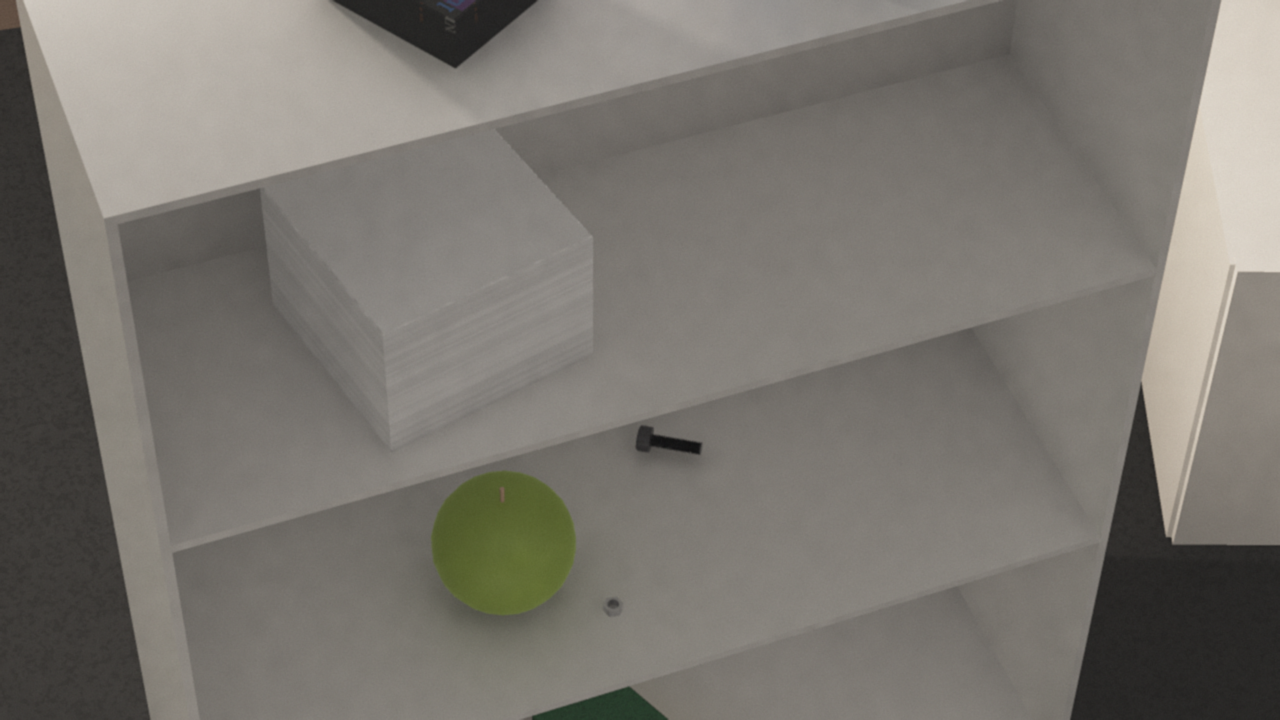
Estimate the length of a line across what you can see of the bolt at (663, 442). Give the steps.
Physical size: about 3.7 cm
Opposite edges: (637, 437), (701, 450)
Apparent size = sqrt((701 - 637)^2 + (450 - 437)^2) = 65 px
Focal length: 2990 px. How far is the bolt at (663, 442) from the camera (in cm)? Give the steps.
Distance from the camera = focal length * physical size / apparent size = 2990 * 3.7 / 65 = 170.2 cm
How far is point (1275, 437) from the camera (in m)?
1.880
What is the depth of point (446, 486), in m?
1.696
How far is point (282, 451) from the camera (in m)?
1.427
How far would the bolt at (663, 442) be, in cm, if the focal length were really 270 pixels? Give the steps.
Distance from the camera = focal length * physical size / apparent size = 270 * 3.7 / 65 = 15.4 cm
